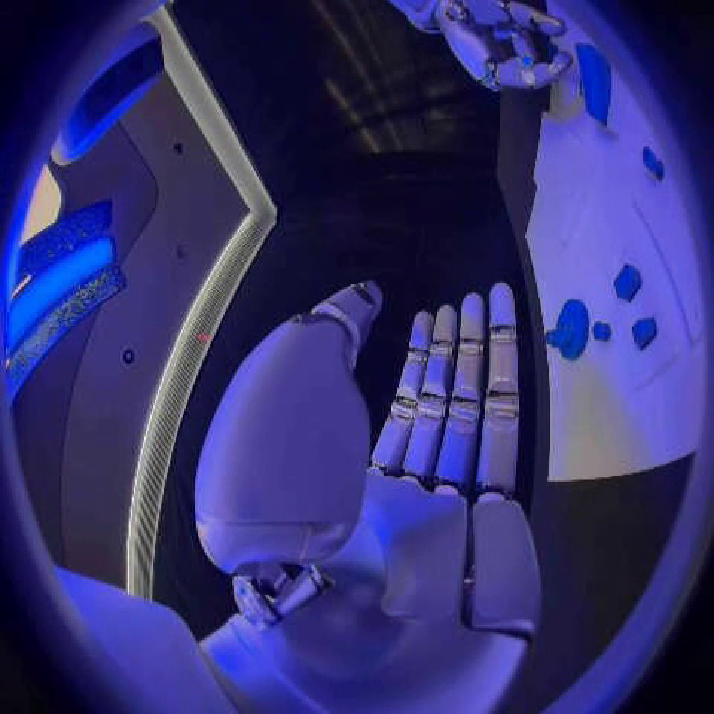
- Which of these is closer to the viewer: the surface at <252, 238> or the surface at <204, 351>?
= surface at <204, 351>
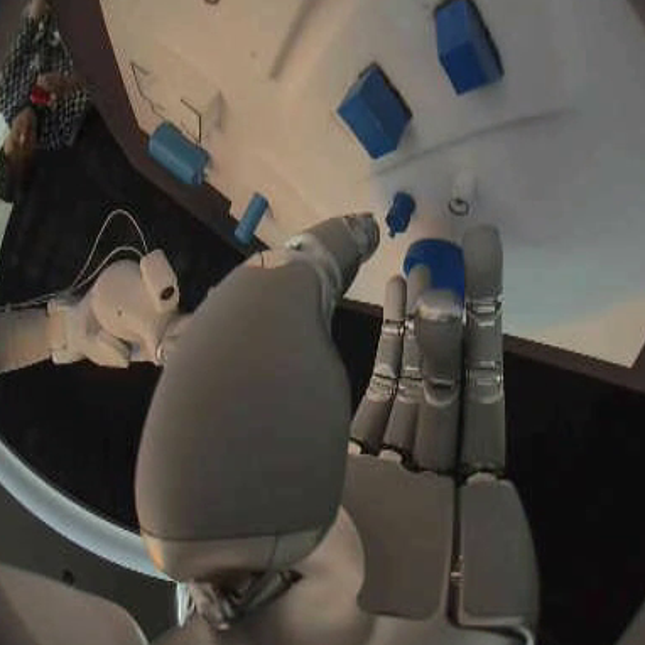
- Which of these is closer to the viewer: the surface at <456, 169> or the surface at <465, 103>?
= surface at <465, 103>
